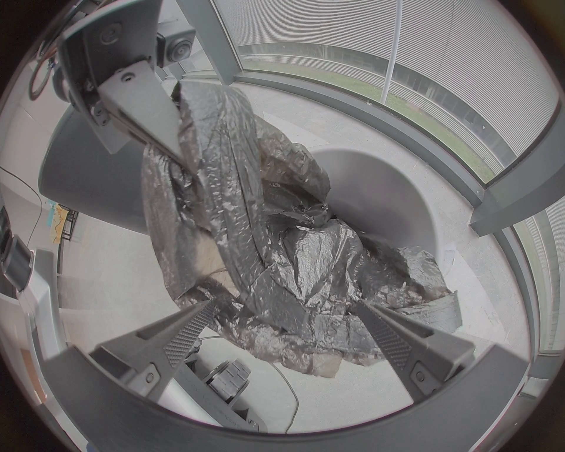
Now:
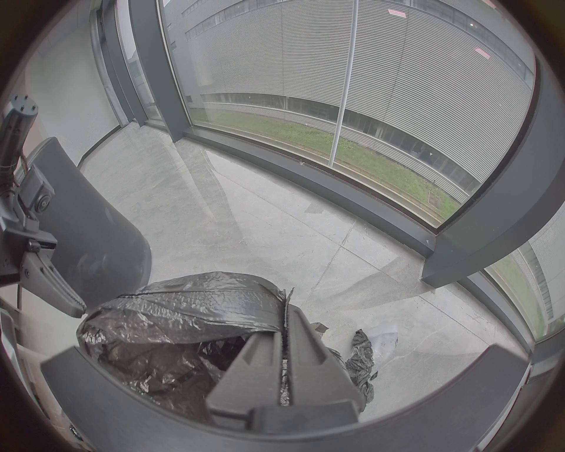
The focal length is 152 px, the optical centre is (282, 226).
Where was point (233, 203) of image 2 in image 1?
[305, 134]
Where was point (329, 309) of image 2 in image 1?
hidden
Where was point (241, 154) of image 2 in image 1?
[305, 93]
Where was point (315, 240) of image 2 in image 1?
hidden
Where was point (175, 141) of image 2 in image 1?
[227, 85]
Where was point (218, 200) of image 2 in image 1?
[288, 131]
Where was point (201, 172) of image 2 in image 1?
[264, 108]
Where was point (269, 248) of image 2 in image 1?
hidden
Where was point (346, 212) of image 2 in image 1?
[410, 152]
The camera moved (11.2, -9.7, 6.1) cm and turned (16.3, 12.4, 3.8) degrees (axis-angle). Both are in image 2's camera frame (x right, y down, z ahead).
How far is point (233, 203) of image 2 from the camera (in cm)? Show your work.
In image 1: (305, 134)
Lens distortion: too large to triangulate
Depth by eye: about 49.1 cm
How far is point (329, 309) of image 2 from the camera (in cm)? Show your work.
In image 1: hidden, so can't triangulate
Depth by eye: about 31.9 cm
